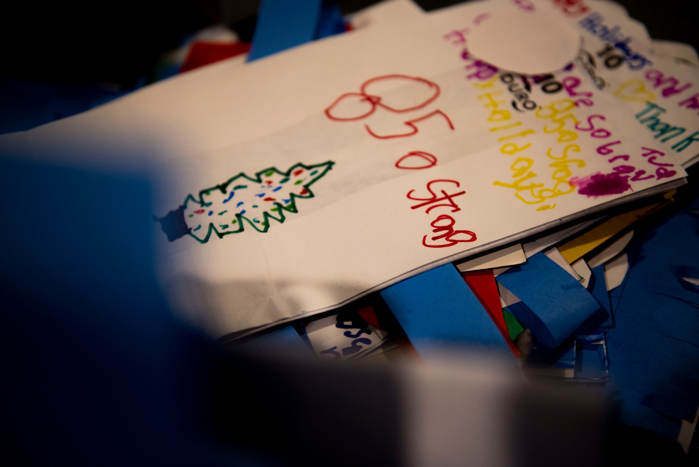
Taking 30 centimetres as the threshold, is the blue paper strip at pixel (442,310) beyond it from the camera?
no

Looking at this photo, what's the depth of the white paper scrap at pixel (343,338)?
24.1 centimetres

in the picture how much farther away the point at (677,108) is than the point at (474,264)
4.2 centimetres

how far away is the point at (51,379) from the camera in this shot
22.1 centimetres

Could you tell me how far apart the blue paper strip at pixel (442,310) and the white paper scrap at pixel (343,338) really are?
4.8 centimetres

